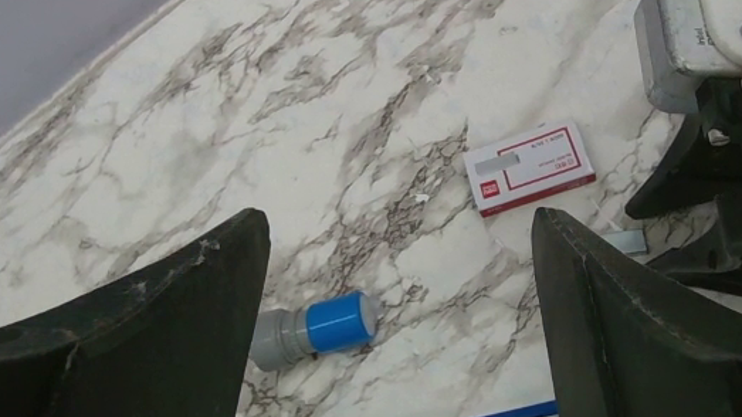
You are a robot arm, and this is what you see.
(1) How far do I shift left or right to line up with the small white box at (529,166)?
[1] right: 6.4 centimetres
[2] left: 6.4 centimetres
Solution: [1]
(2) The blue cap — how far ahead of the fingertips along the approach axis?
[1] 2.1 centimetres
[2] 1.2 centimetres
[3] 3.5 centimetres
[4] 5.9 centimetres
Solution: [4]
(3) Relative to the hand, does the blue cap fall on the left or right?
[1] left
[2] right
Solution: [1]
(4) How deep is the small white box relative to the fingertips, in the gripper's pointing direction?
[1] 121.5 centimetres
[2] 58.3 centimetres
[3] 13.4 centimetres
[4] 28.0 centimetres
Solution: [3]
